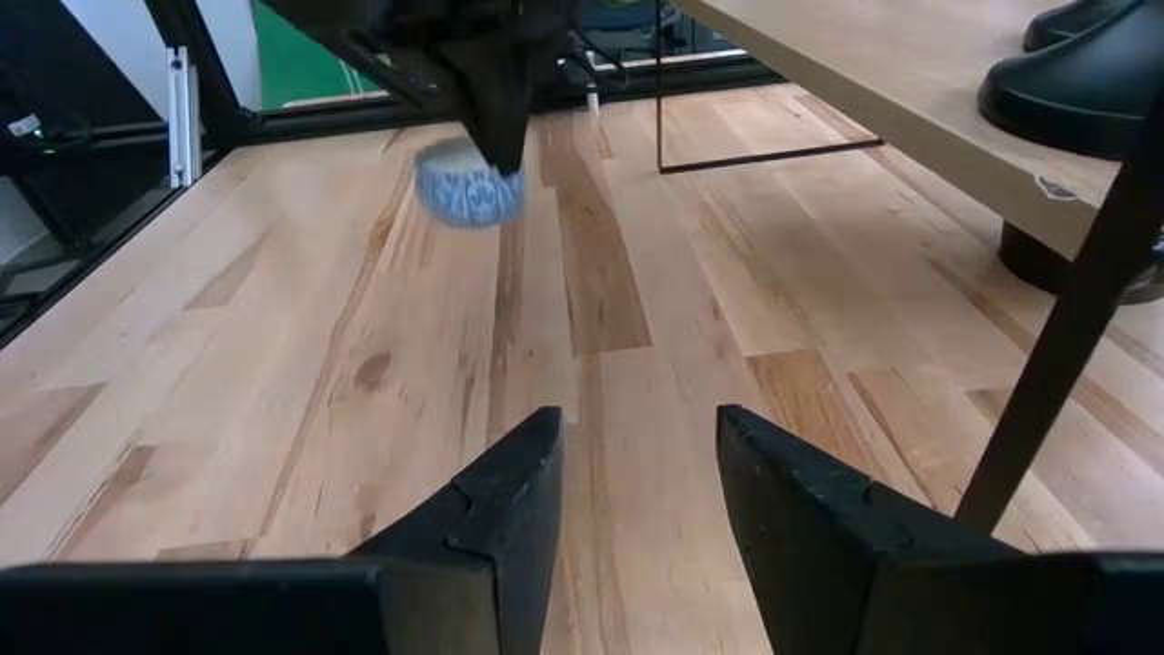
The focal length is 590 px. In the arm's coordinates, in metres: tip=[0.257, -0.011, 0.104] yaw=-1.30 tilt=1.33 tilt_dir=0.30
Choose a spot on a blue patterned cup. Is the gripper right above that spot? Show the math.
Blue patterned cup: pixel (475, 197)
Spot straight below the gripper: below the image
Error right in the image: about -0.079 m
Error up in the image: about 0.219 m
Image right, in the arm's axes = (cos(yaw), sin(yaw)) = (cos(-1.30), sin(-1.30)) = (0.267, -0.964)
Image up, in the arm's axes = (-sin(yaw), cos(yaw)) = (0.964, 0.267)
Move = error right * image right + error up * image up = -0.079 * (0.267, -0.964) + 0.219 * (0.964, 0.267) = (0.190, 0.135) m
Goal = tip + move = (0.257, -0.011) + (0.190, 0.135) = (0.447, 0.124) m
Length of the move = sqrt(0.190^2 + 0.135^2) = 0.233 m
Lined up (within 0.02 m)? 0.233 >= 0.02, so no
